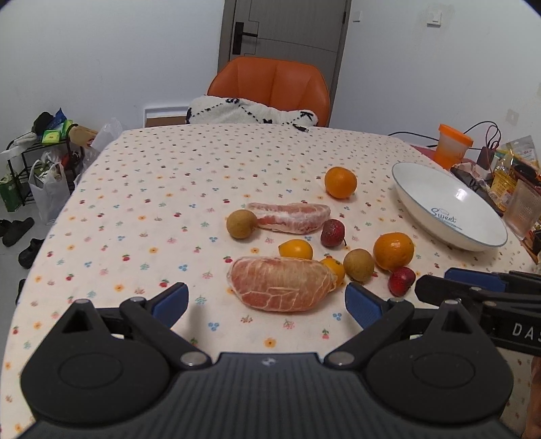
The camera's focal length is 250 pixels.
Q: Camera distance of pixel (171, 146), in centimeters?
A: 38.4 cm.
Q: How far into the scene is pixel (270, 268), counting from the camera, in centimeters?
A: 16.4 cm.
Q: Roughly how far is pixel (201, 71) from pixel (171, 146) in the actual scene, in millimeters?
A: 1349 mm.
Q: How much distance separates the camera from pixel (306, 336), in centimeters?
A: 15.8 cm.
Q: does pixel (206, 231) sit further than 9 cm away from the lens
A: Yes.
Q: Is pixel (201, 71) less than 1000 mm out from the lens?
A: No.
